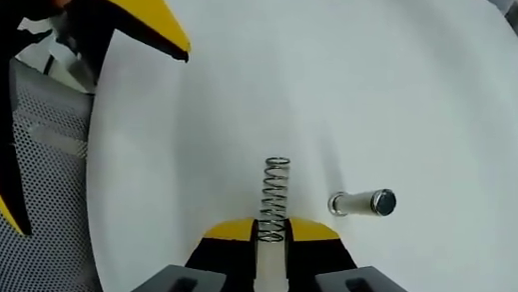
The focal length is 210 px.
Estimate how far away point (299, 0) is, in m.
0.201
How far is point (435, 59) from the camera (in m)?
0.177
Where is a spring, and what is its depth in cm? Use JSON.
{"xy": [274, 185], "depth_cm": 12.6}
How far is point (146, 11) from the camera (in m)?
0.058
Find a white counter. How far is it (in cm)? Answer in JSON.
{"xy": [355, 41], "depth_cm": 17.8}
